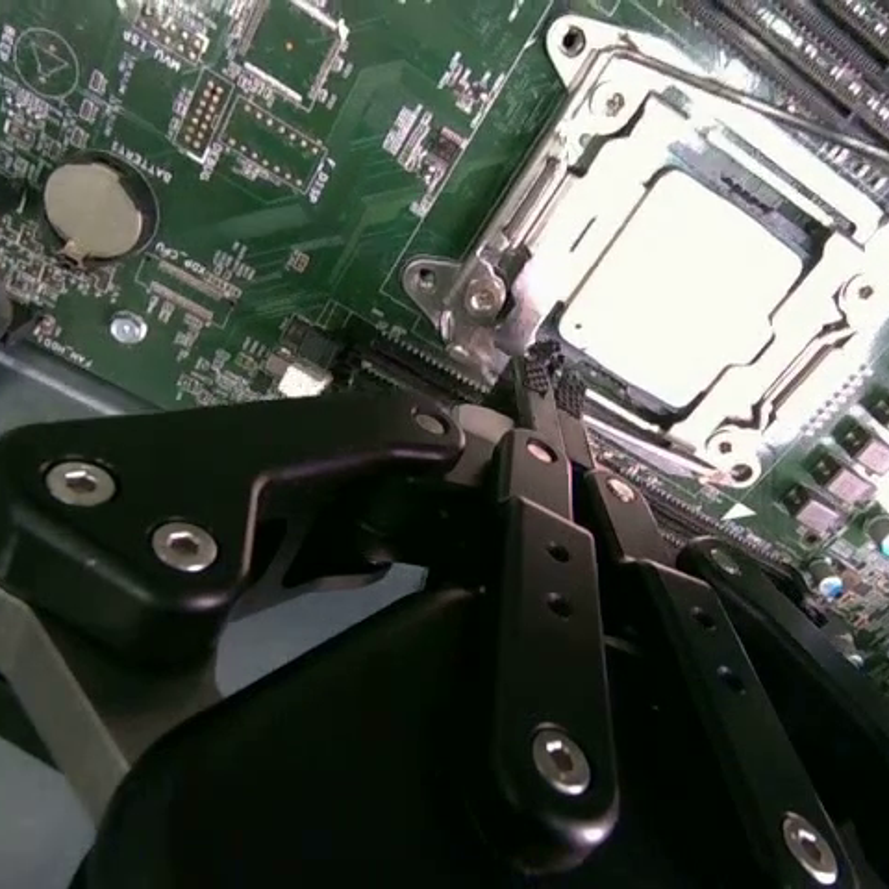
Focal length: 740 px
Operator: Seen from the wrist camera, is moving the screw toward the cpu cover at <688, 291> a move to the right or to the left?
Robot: Right
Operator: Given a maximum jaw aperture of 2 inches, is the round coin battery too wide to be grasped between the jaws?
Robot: No
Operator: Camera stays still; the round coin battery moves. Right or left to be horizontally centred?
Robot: Right
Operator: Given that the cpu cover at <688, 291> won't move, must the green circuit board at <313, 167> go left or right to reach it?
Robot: Right
